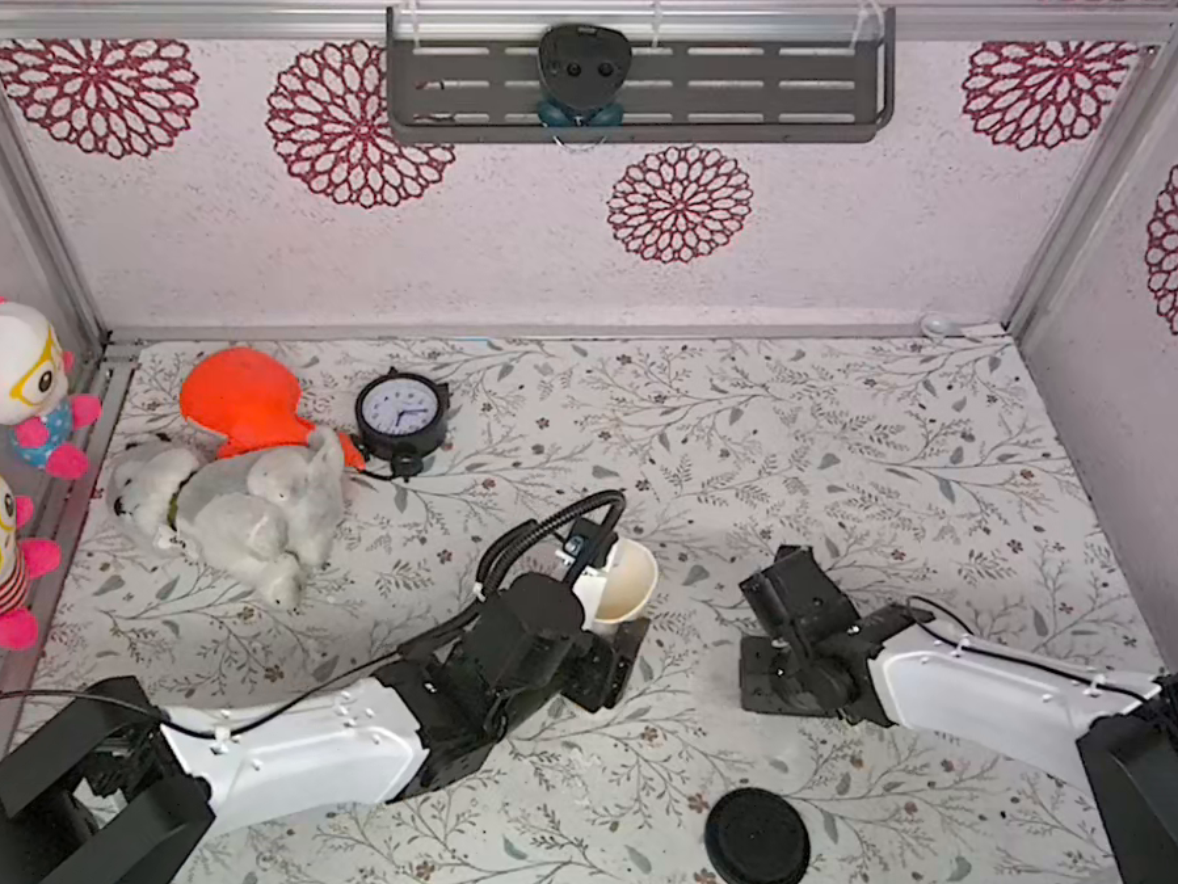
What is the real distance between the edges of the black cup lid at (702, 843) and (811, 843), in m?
0.095
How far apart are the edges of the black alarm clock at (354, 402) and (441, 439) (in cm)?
11.2
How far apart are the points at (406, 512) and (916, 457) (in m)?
0.585
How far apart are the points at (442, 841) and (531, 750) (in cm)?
11.2
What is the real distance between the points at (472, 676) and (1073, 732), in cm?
35.4
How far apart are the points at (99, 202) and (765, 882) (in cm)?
98.7
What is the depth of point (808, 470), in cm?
111.2
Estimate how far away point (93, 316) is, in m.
1.248
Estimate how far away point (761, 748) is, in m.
0.901
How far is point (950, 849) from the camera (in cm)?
84.5
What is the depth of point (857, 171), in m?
1.114
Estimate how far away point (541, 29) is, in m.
0.938
